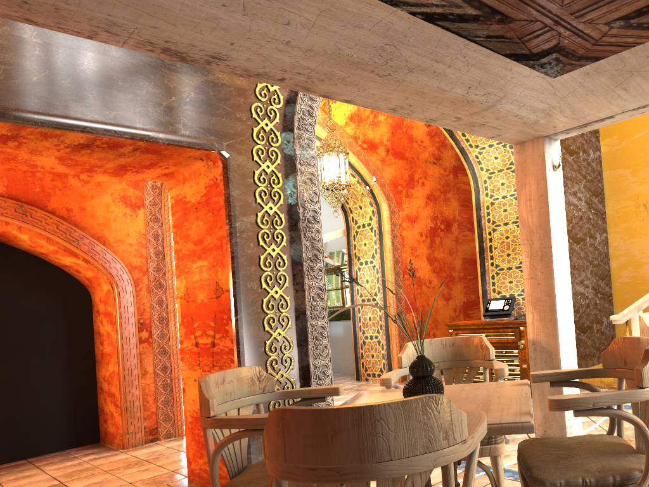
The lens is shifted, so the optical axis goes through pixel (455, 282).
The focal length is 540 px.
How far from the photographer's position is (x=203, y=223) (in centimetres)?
446

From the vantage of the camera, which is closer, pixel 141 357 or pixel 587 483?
pixel 587 483

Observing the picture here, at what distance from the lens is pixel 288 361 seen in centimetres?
444

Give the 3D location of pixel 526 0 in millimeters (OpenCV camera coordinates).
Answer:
(256, -1081, 2071)

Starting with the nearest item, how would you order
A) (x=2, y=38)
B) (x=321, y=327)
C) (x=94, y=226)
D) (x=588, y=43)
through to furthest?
(x=588, y=43) → (x=2, y=38) → (x=321, y=327) → (x=94, y=226)

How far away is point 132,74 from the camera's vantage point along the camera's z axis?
12.2 ft

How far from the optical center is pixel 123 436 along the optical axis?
6327 millimetres

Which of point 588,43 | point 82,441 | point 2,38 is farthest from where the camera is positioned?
point 82,441

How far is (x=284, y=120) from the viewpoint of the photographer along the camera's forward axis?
15.0 ft

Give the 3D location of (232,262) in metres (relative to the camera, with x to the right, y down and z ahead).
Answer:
(-1.72, -0.15, 4.18)

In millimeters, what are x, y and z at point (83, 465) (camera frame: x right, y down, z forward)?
(-3916, 1954, 5751)

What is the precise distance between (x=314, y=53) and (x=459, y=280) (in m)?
8.88

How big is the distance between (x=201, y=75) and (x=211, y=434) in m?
2.88

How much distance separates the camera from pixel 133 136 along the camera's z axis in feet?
12.2

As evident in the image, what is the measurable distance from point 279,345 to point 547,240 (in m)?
2.32

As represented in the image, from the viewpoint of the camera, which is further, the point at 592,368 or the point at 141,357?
the point at 141,357

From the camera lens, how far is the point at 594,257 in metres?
8.53

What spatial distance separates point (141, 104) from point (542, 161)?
281cm

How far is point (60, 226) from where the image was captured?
6.00 meters

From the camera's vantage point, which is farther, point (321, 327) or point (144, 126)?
point (321, 327)

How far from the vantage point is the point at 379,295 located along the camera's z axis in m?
9.70

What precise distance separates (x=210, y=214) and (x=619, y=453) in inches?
142

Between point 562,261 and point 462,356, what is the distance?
36.7 inches
